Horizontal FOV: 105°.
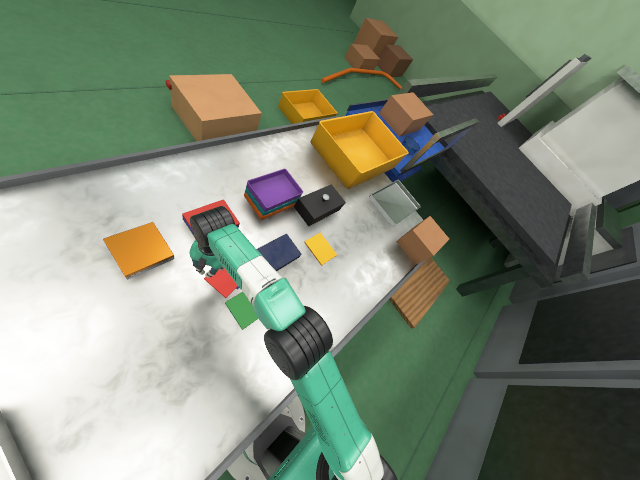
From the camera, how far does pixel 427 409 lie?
189.9 cm

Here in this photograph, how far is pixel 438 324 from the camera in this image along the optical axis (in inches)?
91.79

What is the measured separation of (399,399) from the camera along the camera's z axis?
184.2cm

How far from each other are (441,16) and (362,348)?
5.27 m

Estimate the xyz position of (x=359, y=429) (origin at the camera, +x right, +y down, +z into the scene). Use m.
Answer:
(0.078, 0.372, 0.483)

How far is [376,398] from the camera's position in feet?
5.82

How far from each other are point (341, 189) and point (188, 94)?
5.207 feet

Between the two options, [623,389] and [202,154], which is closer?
[202,154]

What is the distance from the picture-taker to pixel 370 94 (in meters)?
3.89

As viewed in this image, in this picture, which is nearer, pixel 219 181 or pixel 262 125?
pixel 219 181

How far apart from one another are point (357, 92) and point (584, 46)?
294.3 cm

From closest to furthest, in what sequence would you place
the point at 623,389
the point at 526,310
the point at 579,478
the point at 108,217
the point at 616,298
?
the point at 108,217, the point at 579,478, the point at 623,389, the point at 616,298, the point at 526,310

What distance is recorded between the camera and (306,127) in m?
1.45

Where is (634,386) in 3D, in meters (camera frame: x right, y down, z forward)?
(1.728, 0.805, 1.351)

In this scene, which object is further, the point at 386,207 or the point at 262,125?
the point at 262,125

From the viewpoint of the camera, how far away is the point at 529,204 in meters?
2.32

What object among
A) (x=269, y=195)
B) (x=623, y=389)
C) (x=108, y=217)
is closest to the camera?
(x=108, y=217)

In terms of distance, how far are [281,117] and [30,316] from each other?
264.0 centimetres

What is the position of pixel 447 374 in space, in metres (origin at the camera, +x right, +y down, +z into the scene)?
(1.099, 1.160, 2.120)

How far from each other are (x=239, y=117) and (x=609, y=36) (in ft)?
15.16

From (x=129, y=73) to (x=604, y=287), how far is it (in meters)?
4.49

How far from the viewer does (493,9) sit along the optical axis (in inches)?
143.10

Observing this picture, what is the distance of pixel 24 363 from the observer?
59.3 cm
